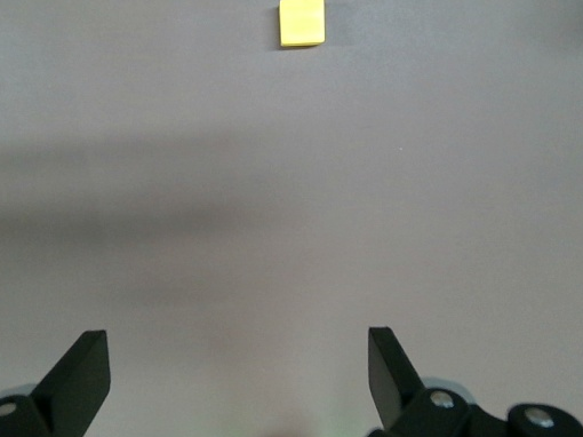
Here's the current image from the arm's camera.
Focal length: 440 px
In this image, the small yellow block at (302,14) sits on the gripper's right.
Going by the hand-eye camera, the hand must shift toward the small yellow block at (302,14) up.
